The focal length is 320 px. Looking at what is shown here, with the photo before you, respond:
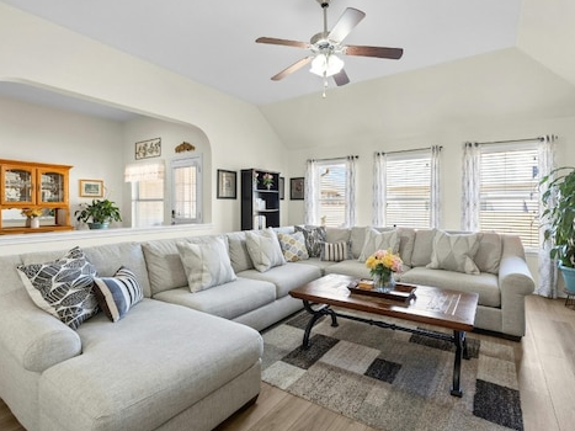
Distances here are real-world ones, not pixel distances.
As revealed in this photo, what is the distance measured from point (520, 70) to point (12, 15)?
17.6ft

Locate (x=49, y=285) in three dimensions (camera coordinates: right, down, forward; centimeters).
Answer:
(-140, 41, 193)

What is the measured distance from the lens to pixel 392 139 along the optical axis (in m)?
5.38

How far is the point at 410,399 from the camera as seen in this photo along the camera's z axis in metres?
2.02

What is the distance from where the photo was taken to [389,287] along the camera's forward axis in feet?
8.79

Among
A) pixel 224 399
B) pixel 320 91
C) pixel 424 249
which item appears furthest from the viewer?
pixel 320 91

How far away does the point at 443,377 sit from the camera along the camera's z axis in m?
2.25

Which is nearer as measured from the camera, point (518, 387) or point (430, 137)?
point (518, 387)

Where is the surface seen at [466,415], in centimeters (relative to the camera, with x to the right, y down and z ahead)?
(106, 118, 186)

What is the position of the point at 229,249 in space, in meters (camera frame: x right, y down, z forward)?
(-0.64, 0.37, 3.59)

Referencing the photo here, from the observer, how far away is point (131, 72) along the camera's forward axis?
3865 mm

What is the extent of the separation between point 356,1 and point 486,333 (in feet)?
10.6

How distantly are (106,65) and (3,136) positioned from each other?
9.69 feet

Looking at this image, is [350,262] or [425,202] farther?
[425,202]

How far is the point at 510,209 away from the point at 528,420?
3.46 meters

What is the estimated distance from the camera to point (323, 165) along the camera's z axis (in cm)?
622

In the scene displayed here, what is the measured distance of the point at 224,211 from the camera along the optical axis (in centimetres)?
523

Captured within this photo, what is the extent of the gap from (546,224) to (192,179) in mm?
5433

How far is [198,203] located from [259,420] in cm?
401

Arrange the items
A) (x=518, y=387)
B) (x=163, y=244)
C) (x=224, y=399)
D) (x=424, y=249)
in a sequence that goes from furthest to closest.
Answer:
(x=424, y=249)
(x=163, y=244)
(x=518, y=387)
(x=224, y=399)

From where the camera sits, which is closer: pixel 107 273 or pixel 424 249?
pixel 107 273

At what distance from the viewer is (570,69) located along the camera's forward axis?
329 cm

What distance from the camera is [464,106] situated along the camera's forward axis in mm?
4383
